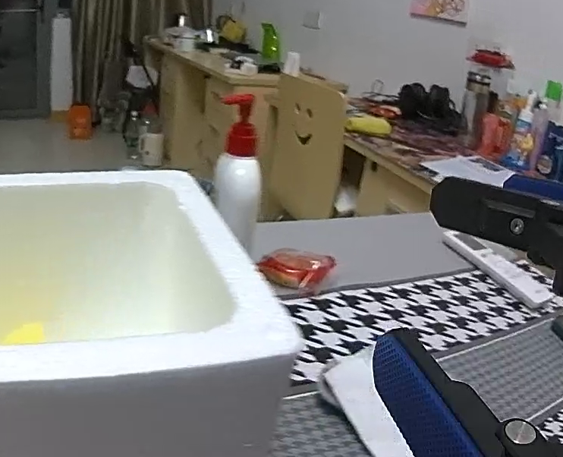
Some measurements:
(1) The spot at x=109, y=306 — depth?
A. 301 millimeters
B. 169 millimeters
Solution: A.
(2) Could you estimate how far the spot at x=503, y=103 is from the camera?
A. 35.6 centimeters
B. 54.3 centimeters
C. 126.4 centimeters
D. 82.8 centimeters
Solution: C.
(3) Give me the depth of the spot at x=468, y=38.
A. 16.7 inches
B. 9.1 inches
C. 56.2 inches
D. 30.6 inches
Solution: C.
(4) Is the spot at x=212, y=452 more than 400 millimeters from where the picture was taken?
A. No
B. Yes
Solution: A.
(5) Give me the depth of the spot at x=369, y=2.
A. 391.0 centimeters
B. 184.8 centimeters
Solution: B.
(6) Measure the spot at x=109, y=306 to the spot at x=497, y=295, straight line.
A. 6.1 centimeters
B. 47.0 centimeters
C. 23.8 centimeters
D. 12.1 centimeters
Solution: B.
